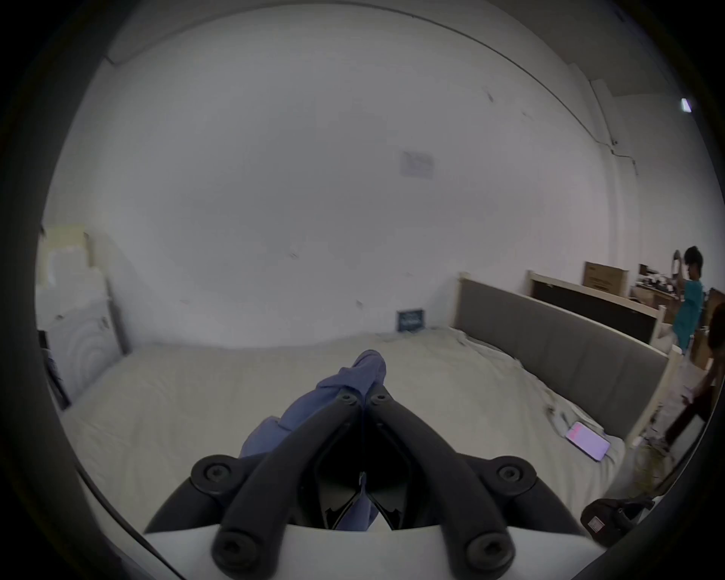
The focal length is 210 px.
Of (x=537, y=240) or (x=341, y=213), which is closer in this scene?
(x=341, y=213)

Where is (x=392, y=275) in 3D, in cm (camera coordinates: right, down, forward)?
(16.2, -8.5, 115.9)

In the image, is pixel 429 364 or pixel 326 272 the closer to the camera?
pixel 429 364

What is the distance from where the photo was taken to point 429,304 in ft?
4.12

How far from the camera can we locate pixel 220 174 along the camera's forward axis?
82.5 centimetres

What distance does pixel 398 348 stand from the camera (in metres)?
1.01

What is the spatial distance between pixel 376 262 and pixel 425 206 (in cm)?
43.3

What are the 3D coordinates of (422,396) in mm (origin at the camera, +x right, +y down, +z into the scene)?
(200, 360, 652)

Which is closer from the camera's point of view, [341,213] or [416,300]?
[341,213]

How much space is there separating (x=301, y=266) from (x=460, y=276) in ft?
2.92

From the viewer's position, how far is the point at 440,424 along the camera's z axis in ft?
1.72

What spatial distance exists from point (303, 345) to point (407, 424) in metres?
1.08

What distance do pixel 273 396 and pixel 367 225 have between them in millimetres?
887

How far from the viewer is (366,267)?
111.6 cm

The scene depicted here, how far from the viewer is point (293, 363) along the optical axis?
87.4cm

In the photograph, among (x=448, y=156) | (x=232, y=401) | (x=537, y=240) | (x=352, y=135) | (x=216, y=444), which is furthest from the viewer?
(x=537, y=240)

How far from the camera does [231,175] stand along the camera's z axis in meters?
0.84

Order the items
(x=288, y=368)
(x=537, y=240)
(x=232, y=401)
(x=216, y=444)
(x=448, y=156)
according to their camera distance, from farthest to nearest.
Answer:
(x=537, y=240), (x=448, y=156), (x=288, y=368), (x=232, y=401), (x=216, y=444)

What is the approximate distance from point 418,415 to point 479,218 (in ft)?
4.01

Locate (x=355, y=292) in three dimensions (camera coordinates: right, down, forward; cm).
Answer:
(-4.1, 0.8, 113.0)

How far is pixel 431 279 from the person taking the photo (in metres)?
1.22

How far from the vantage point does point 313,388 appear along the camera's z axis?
0.71 metres

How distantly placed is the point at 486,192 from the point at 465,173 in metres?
0.21
